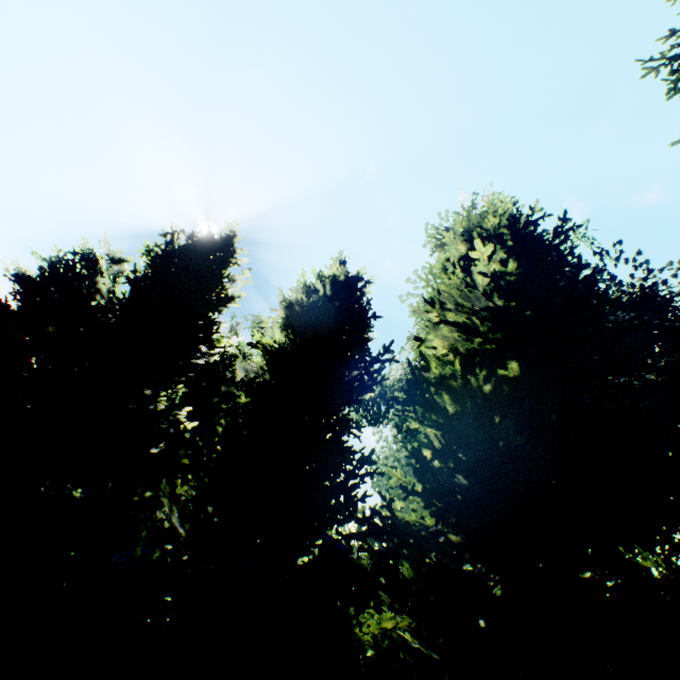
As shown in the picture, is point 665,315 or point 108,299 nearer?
point 108,299

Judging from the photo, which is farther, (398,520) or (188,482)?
(188,482)

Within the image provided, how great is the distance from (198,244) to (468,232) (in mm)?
9004

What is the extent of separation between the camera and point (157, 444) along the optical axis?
9.34 m

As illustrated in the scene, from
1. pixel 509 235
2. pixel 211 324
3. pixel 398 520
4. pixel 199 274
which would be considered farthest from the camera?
pixel 199 274

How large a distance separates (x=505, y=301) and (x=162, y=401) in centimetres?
1002

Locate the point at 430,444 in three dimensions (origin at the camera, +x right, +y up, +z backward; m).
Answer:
(1.73, -1.99, -6.48)

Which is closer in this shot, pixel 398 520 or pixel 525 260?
pixel 398 520

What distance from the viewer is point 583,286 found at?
7977 millimetres

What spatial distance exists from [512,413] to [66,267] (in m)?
14.0

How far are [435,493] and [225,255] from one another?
10.0 meters

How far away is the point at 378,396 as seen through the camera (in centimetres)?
1986

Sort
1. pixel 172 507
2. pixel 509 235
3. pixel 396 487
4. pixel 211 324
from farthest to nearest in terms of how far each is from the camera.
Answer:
pixel 396 487, pixel 211 324, pixel 509 235, pixel 172 507

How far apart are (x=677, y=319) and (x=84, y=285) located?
26.4 meters

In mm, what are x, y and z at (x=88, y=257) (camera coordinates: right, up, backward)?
(-9296, 3046, -12578)

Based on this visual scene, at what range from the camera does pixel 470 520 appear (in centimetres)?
630

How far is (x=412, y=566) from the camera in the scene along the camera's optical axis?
6.14 metres

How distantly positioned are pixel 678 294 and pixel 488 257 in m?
16.4

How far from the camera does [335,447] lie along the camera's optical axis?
28.5 feet

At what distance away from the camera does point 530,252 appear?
30.6 ft

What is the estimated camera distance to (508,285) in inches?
320

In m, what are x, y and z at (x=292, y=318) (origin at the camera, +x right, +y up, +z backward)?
(-1.35, 0.62, -9.74)

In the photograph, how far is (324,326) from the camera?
29.5 ft
